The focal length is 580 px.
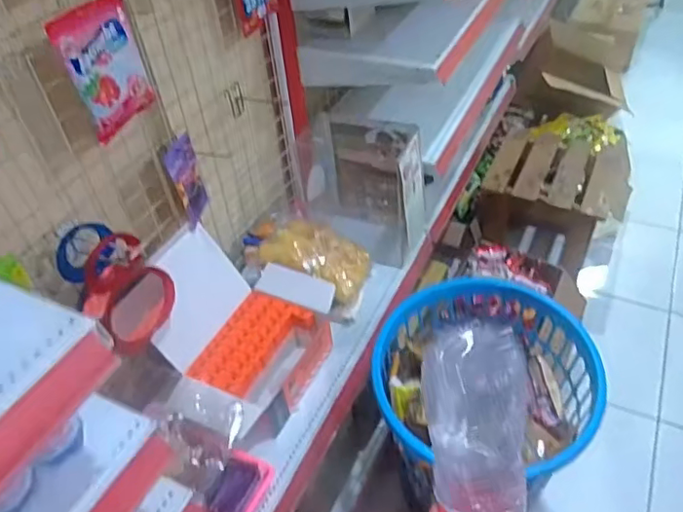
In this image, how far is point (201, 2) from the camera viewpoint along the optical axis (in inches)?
42.19

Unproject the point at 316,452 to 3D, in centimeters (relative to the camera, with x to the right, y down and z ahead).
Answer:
(-5.0, 39.4, 115.8)

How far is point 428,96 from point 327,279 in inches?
21.63

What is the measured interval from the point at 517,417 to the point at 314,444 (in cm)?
84.9

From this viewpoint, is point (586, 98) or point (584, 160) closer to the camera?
point (584, 160)

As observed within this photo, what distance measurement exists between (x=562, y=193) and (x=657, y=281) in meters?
0.61

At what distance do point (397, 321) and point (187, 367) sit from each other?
43.9cm

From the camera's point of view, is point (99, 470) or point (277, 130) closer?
point (99, 470)

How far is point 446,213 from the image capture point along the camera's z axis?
5.354 feet

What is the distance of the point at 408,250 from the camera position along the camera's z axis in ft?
4.53

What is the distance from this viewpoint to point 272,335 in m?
1.20

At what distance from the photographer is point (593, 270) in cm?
202.2

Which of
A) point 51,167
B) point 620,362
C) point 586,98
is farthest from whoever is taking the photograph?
point 586,98

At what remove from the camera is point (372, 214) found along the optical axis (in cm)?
149.0

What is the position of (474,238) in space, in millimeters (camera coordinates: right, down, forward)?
(413, -53, 1781)

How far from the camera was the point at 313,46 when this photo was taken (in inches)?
52.22

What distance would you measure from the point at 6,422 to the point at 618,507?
4.522ft

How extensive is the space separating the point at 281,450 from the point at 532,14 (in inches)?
67.23

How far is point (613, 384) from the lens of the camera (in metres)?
1.59

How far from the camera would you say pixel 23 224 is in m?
0.94

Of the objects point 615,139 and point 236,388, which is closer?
point 236,388

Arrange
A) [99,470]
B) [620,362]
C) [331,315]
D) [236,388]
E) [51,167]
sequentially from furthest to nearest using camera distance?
1. [620,362]
2. [331,315]
3. [236,388]
4. [51,167]
5. [99,470]

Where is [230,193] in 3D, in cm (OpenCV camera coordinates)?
(-25.4, -14.4, 133.2)
